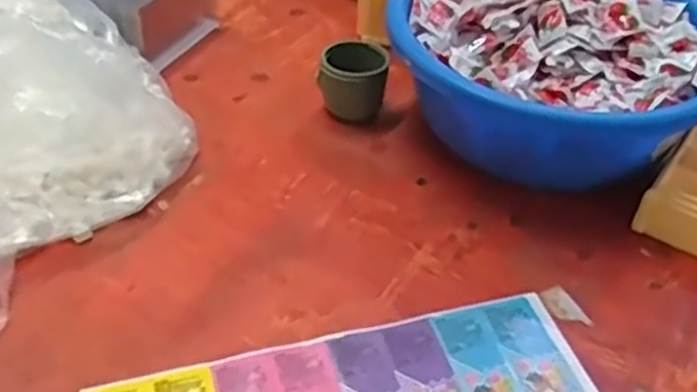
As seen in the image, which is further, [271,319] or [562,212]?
[562,212]

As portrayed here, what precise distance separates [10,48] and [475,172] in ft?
1.355

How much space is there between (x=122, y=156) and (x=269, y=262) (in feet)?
0.567

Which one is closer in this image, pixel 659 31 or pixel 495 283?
pixel 495 283

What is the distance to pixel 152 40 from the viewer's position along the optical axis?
0.853 meters

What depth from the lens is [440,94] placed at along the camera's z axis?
63.3 cm

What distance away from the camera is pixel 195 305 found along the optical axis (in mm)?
563

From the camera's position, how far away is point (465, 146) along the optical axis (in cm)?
67.7

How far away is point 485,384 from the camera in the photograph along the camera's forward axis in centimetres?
52.3

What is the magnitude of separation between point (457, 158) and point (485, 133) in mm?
75

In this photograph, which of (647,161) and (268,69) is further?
(268,69)

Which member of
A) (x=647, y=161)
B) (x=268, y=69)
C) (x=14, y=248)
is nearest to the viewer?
(x=14, y=248)

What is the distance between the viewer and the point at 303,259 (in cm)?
60.1

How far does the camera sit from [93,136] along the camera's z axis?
0.648m

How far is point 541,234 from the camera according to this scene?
63.8 centimetres

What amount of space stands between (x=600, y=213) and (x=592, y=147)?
75 mm

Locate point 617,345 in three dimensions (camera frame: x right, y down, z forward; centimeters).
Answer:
(20.3, 11.2, 55.9)

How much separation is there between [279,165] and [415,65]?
0.157 meters

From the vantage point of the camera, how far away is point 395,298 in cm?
58.4

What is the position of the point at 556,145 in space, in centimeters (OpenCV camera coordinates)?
(17.1, -4.2, 61.1)

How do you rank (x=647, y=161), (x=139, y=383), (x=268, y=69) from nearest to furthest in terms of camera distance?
(x=139, y=383) < (x=647, y=161) < (x=268, y=69)

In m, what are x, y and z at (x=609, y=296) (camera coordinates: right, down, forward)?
(0.208, 0.080, 0.592)

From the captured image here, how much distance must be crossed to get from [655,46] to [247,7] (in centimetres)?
48.0
